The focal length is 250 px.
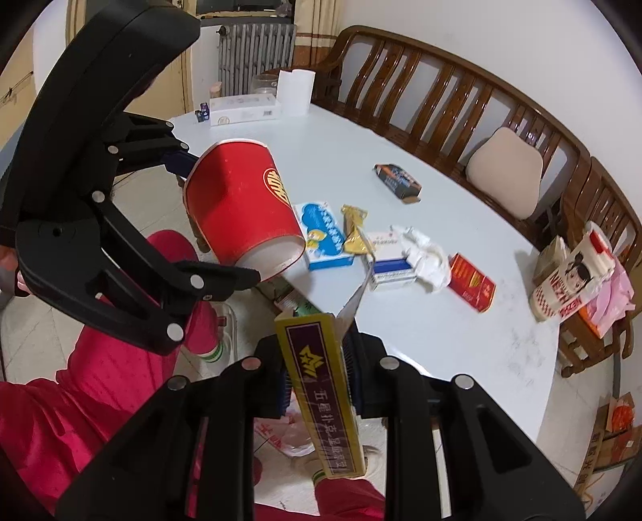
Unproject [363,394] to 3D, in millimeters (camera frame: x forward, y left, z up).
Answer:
(67, -13, -43)

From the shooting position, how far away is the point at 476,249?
1.308ft

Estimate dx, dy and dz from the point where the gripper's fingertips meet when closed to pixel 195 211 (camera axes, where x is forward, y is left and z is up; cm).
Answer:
(1.7, 8.4, 6.7)

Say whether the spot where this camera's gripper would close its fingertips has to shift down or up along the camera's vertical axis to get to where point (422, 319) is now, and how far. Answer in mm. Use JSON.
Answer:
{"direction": "down", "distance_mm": 45}

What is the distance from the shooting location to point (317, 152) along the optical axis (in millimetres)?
495

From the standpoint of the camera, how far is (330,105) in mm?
1361

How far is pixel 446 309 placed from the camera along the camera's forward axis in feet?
1.022

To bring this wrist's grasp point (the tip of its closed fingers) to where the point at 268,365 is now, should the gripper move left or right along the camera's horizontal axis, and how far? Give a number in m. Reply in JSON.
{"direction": "left", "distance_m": 0.020}

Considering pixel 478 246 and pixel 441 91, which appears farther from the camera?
pixel 441 91

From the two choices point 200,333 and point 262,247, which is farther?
point 200,333

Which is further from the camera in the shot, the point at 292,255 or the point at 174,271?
the point at 292,255

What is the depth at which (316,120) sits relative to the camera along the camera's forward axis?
1.991 ft

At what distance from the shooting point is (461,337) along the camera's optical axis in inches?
11.33

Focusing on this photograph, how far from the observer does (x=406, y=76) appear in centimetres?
110.5

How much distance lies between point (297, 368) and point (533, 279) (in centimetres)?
55.0

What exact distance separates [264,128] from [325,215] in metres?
0.352

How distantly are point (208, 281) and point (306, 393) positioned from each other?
6.7cm

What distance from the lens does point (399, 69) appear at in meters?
1.120

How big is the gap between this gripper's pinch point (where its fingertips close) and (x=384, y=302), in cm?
19.5

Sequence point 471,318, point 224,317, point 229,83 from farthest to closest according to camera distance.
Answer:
point 229,83
point 224,317
point 471,318

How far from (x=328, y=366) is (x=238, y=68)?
142.3cm

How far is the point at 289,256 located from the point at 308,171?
1.115ft

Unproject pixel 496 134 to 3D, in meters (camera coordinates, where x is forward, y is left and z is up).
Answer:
(0.892, -0.881, 0.620)

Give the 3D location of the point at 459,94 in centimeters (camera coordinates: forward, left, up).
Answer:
(97.8, -76.0, 89.4)

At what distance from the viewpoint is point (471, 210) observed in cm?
47.3

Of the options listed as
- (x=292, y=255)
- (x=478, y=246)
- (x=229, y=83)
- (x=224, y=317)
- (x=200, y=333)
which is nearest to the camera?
(x=292, y=255)

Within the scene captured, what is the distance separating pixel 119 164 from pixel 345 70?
5.663 ft
